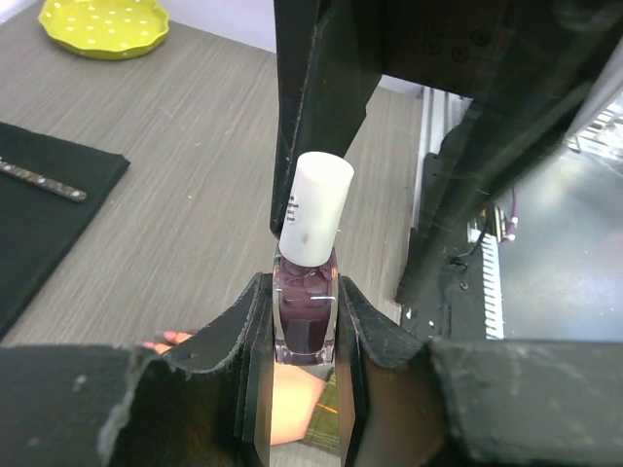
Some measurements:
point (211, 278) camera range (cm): 42.8
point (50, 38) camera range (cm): 60.4
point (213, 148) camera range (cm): 53.9
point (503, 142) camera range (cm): 8.2
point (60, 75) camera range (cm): 56.3
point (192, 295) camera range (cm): 41.2
